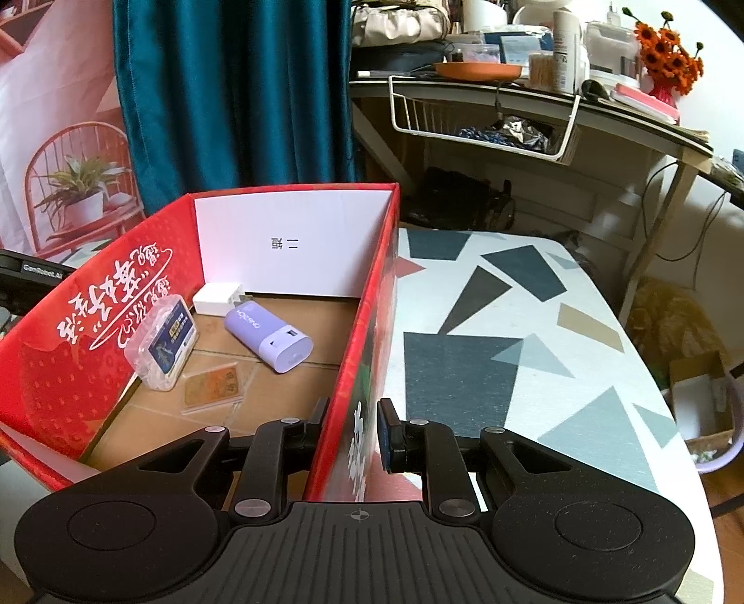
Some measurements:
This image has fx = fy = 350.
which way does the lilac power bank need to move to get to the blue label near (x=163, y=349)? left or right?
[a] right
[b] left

b

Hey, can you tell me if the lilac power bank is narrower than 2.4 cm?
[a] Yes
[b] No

b

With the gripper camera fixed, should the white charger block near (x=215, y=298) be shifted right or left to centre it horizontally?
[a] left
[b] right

b

